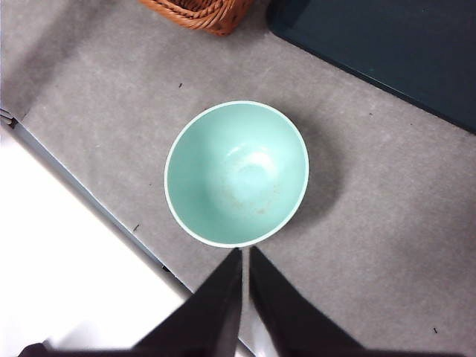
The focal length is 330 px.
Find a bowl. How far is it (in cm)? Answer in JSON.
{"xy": [236, 174], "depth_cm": 31.9}
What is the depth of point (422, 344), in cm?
25.0
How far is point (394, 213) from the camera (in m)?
0.277
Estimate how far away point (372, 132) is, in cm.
29.7
